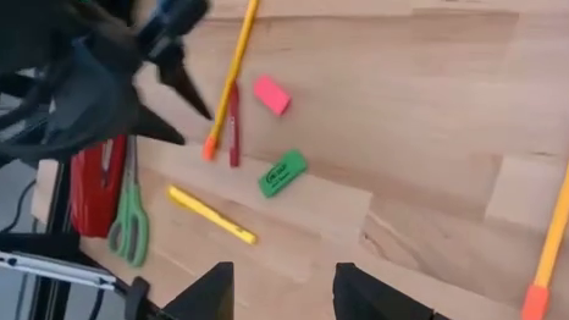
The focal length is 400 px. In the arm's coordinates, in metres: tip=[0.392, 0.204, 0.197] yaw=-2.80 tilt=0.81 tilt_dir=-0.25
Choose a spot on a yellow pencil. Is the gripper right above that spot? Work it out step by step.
Yellow pencil: pixel (537, 297)
Spot straight below the gripper: (468, 250)
Offset right in the picture ≈ 0.038 m
Offset up in the picture ≈ -0.026 m
Picture right, in the arm's axes = (cos(yaw), sin(yaw)) = (cos(-2.80), sin(-2.80)) = (-0.942, -0.335)
Picture up, in the arm's axes = (-sin(yaw), cos(yaw)) = (0.335, -0.942)
Move = offset right × picture right + offset up × picture up = 0.038 × (-0.942, -0.335) + (-0.026) × (0.335, -0.942) = (-0.045, 0.012) m
Goal = tip + move = (0.392, 0.204) + (-0.045, 0.012) = (0.347, 0.216) m
Length of the move = √((-0.045)² + 0.012²) = 0.047 m
Lined up (within 0.02 m)? 0.047 ≥ 0.02, so no
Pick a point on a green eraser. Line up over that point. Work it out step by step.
Green eraser: pixel (291, 166)
Spot straight below the gripper: (468, 250)
Offset right in the picture ≈ -0.140 m
Offset up in the picture ≈ 0.071 m
Picture right, in the arm's axes = (cos(yaw), sin(yaw)) = (cos(-2.80), sin(-2.80)) = (-0.942, -0.335)
Picture up, in the arm's axes = (-sin(yaw), cos(yaw)) = (0.335, -0.942)
Move = offset right × picture right + offset up × picture up = -0.140 × (-0.942, -0.335) + 0.071 × (0.335, -0.942) = (0.156, -0.020) m
Goal = tip + move = (0.392, 0.204) + (0.156, -0.020) = (0.548, 0.184) m
Length of the move = √(0.156² + (-0.020)²) = 0.157 m
Already lined up (within 0.02 m)? 0.157 ≥ 0.02, so no
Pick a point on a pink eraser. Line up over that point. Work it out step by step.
Pink eraser: pixel (269, 92)
Spot straight below the gripper: (468, 250)
Offset right in the picture ≈ -0.166 m
Offset up in the picture ≈ 0.146 m
Picture right, in the arm's axes = (cos(yaw), sin(yaw)) = (cos(-2.80), sin(-2.80)) = (-0.942, -0.335)
Picture up, in the arm's axes = (-sin(yaw), cos(yaw)) = (0.335, -0.942)
Move = offset right × picture right + offset up × picture up = -0.166 × (-0.942, -0.335) + 0.146 × (0.335, -0.942) = (0.205, -0.082) m
Goal = tip + move = (0.392, 0.204) + (0.205, -0.082) = (0.597, 0.122) m
Length of the move = √(0.205² + (-0.082)²) = 0.221 m
Already lined up (within 0.02 m)? 0.221 ≥ 0.02, so no
